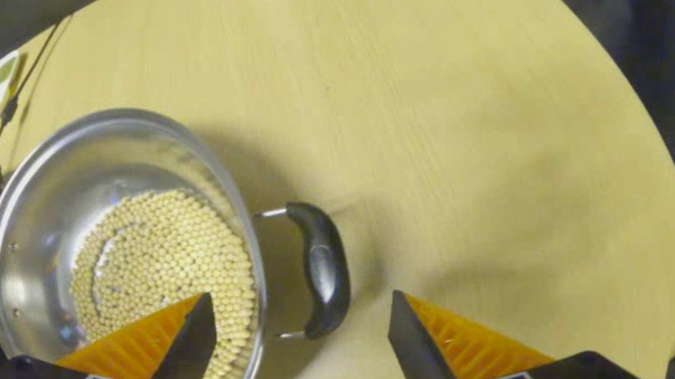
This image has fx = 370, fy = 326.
Question: In this picture, how far from the camera is the table at (438,111) in cm?
Answer: 26.0 cm

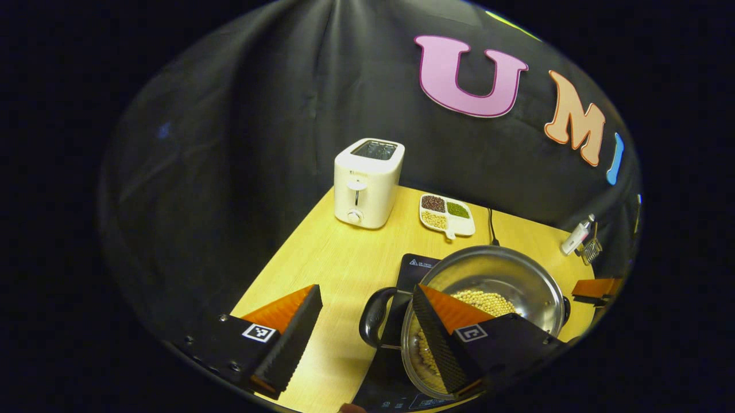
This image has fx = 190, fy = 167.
Question: In this picture, how far from the camera is the steel pot at (494,275) in cm?
Answer: 20.7 cm

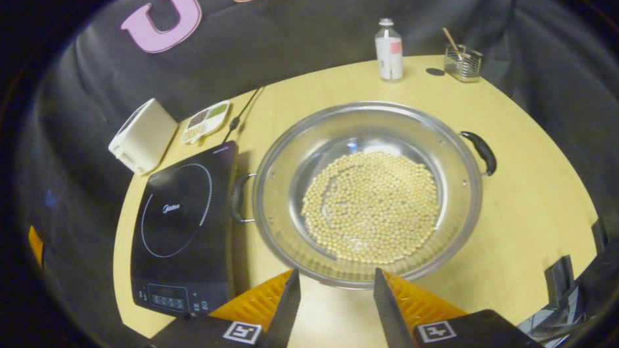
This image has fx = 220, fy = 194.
Question: In this picture, how far from the camera is the induction cooktop at (178,226) in cm?
Answer: 29.0 cm

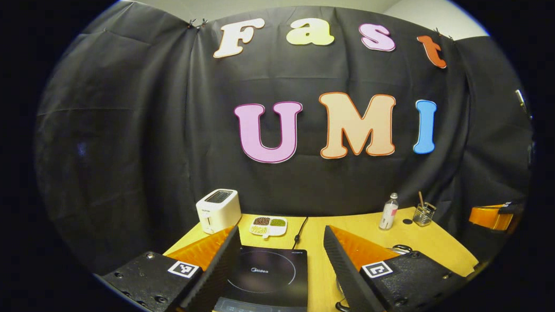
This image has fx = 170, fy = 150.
Question: In this picture, how far from the camera is the small divided dish at (268,225) in cm?
Answer: 69.5 cm

